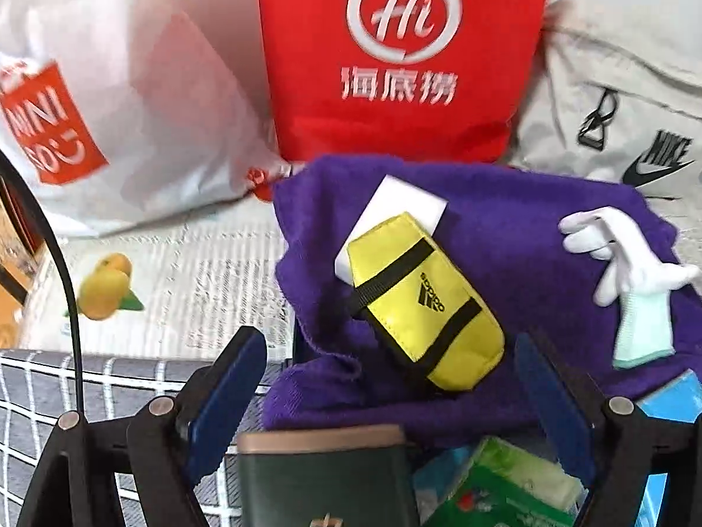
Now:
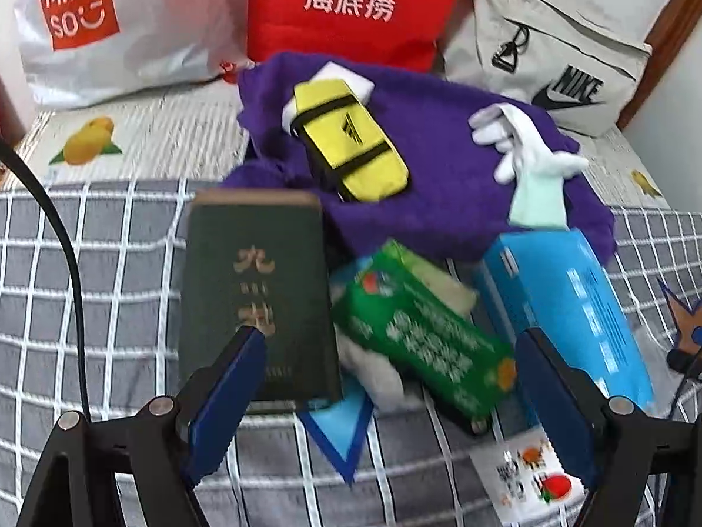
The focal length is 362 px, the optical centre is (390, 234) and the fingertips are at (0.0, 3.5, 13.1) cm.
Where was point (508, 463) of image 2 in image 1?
out of view
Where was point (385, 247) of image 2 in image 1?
[481, 449]
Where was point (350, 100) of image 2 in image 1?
[422, 250]
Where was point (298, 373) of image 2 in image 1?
out of view
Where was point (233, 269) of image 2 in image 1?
out of view
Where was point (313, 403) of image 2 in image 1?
out of view
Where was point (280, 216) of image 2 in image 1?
[356, 463]
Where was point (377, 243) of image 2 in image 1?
[471, 438]
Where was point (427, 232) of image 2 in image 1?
[529, 421]
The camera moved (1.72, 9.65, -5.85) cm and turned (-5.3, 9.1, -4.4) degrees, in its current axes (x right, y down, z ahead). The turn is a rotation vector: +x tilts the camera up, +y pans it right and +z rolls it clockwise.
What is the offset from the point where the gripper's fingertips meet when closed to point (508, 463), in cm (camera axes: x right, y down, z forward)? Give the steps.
In image 1: out of view, so can't triangulate
Depth ≈ 18.3 cm
Right of the camera ≈ 7.3 cm
Down from the camera ≈ 14.2 cm
From the fingertips = (right, down, depth) - fingertips = (7.3, 14.2, 18.3) - (0.0, 3.5, 13.1) = (7.3, 10.7, 5.2) cm
Between the fingers? no
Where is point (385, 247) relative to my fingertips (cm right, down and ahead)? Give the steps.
In image 1: (481, 449)
Lens distortion: too large to triangulate
Depth ≈ 24.6 cm
Right of the camera = (x - centre x) × depth / focal length = (385 - 390) × 24.6 / 362 = -0.3 cm
Down from the camera = (y - centre y) × depth / focal length = (247 - 234) × 24.6 / 362 = 0.9 cm
From the fingertips = (right, down, depth) - fingertips = (-0.3, 0.9, 24.6) - (0.0, 3.5, 13.1) = (-0.3, -2.6, 11.5) cm
Between the fingers? no
